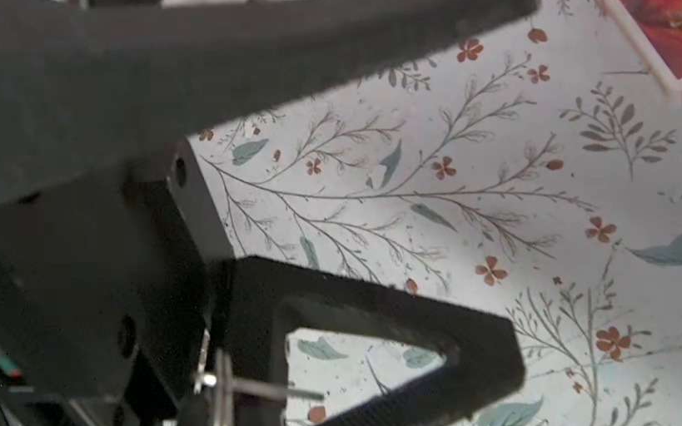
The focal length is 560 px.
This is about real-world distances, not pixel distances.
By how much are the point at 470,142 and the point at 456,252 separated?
0.06 m

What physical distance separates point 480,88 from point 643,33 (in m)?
0.09

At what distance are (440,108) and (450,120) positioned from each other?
0.038 feet

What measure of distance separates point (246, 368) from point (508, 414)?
192 millimetres

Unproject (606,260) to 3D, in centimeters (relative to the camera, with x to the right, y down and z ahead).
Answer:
(12.3, 1.7, 30.9)

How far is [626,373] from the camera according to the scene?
0.959ft

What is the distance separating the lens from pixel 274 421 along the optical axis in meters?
0.15

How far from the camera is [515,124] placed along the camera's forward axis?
0.35m

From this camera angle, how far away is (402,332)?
15.5cm

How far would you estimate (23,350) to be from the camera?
0.08 m

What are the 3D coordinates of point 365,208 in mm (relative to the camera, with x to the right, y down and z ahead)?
(12, -5, 366)

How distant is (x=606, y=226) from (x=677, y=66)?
0.08 m

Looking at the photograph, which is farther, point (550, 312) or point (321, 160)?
point (321, 160)

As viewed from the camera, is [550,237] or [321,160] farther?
[321,160]

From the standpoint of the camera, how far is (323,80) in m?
0.08

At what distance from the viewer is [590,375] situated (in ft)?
0.97

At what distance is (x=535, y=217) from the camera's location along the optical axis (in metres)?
0.33

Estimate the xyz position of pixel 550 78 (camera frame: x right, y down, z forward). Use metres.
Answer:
(0.119, -0.077, 0.351)

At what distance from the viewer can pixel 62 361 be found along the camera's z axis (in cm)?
8.6

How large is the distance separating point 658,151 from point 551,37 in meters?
0.09
